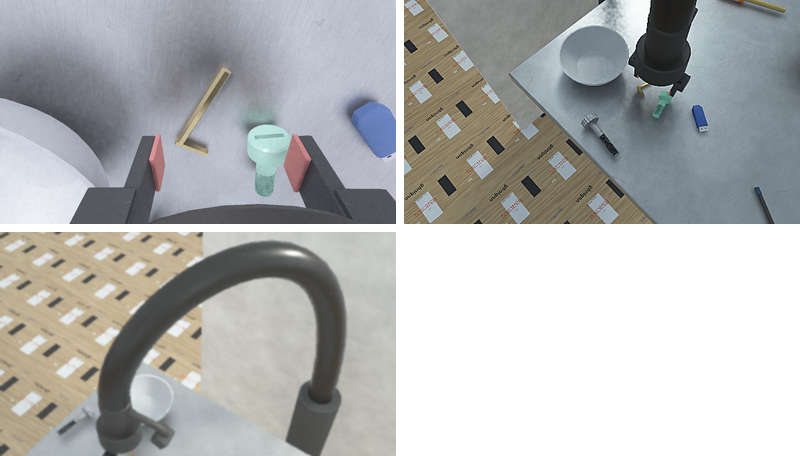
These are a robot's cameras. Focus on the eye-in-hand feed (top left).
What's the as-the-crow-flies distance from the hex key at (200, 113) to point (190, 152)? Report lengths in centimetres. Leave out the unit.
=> 3.4
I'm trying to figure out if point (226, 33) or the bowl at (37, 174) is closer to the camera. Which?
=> point (226, 33)
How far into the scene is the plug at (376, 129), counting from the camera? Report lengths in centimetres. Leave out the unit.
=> 11.6
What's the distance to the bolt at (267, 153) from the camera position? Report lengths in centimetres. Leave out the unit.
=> 10.8
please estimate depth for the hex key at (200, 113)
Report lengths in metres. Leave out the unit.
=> 0.115
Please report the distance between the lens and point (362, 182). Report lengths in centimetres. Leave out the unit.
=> 15.7
